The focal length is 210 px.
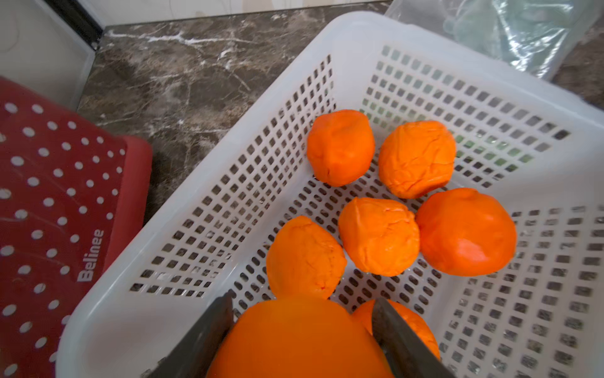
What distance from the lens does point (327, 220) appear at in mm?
239

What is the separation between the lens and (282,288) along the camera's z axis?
6.67 inches

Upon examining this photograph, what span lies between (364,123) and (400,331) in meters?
0.167

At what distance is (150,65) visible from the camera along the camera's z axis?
344 mm

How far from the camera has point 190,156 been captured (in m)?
0.284

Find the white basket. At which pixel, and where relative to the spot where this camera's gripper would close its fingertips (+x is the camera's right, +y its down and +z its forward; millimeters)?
(182, 196), offset (-85, -45, 59)

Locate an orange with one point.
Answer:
[300,344]

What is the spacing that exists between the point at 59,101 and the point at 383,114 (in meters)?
0.505

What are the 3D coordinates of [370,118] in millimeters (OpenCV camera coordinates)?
(87, -80, 262)

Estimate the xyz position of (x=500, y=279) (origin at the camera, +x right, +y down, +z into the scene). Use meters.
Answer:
(0.167, 0.072, 0.175)

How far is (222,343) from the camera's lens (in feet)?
0.266

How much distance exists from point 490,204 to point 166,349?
0.927ft

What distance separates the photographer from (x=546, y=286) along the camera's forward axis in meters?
0.148

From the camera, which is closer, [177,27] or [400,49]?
[400,49]

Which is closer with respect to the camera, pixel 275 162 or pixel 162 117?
pixel 275 162

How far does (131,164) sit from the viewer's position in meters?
0.240

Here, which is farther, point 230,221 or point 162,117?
point 162,117

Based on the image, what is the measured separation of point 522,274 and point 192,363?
9.07 inches

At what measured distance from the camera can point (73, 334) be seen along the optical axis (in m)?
0.129
